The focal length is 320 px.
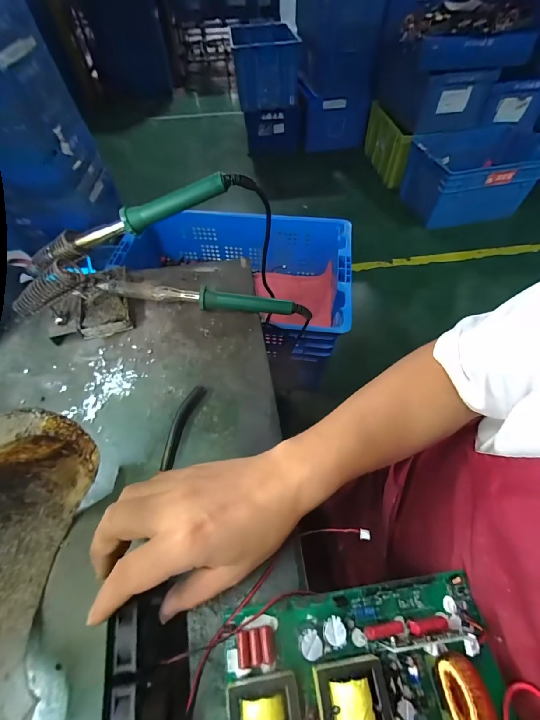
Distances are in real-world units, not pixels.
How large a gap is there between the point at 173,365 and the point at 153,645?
10.43 inches

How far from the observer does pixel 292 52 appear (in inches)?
77.12

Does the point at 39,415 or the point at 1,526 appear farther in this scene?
the point at 1,526

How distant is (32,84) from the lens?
1.062 metres

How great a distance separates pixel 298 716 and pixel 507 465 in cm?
22.1

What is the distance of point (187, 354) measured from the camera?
16.10 inches

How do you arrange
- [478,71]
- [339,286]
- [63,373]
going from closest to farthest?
1. [63,373]
2. [339,286]
3. [478,71]

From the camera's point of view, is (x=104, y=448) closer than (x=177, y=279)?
Yes

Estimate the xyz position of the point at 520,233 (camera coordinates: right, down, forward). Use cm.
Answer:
(158.1, -79.5, 200.5)

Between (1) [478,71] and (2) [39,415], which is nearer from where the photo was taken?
(2) [39,415]

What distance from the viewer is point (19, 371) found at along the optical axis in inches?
15.94

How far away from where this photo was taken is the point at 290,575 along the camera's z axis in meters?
0.277

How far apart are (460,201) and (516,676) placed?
7.235ft

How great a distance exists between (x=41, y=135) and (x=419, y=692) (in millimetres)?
1630

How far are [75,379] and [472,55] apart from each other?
2394mm

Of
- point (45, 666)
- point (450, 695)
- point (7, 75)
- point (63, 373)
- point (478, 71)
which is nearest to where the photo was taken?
point (450, 695)

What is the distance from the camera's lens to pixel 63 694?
0.798ft

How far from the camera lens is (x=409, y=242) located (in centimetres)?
187.2

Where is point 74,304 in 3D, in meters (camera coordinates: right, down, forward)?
(-0.268, -0.076, 0.437)

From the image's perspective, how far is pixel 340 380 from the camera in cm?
125.0

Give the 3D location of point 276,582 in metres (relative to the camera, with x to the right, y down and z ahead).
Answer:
(0.006, 0.192, 0.274)

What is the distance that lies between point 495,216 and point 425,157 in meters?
0.677

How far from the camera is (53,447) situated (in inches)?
10.24
